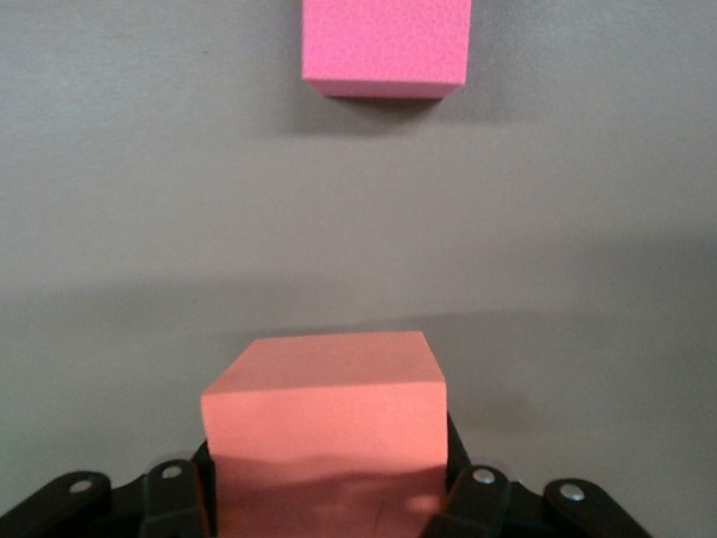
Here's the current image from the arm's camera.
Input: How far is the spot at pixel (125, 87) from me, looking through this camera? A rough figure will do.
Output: 22 centimetres
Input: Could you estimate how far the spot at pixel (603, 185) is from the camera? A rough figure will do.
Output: 22 centimetres
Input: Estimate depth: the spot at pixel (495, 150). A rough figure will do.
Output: 22 centimetres
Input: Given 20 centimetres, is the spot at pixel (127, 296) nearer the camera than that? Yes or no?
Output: No
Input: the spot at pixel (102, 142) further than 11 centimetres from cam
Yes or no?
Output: Yes
